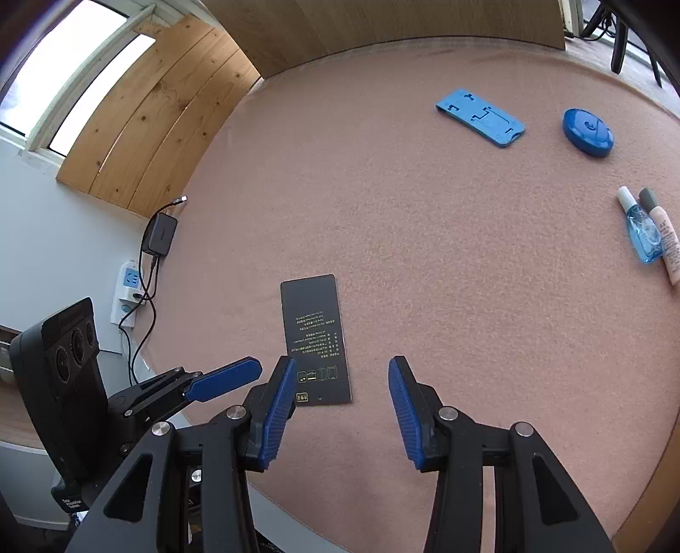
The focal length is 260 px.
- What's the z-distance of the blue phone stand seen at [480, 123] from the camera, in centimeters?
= 15.7
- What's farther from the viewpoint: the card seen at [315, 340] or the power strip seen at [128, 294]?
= power strip
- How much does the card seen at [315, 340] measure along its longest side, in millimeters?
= 97
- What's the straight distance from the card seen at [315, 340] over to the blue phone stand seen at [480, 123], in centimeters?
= 21.9
